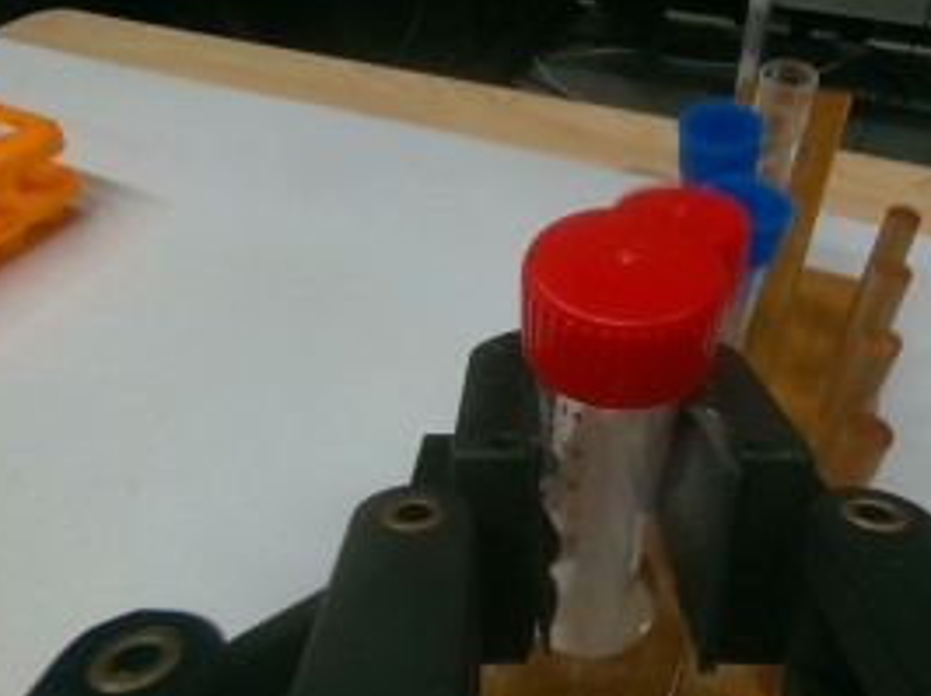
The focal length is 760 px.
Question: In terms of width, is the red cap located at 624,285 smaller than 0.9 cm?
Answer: no

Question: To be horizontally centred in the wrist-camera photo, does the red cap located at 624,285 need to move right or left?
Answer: left

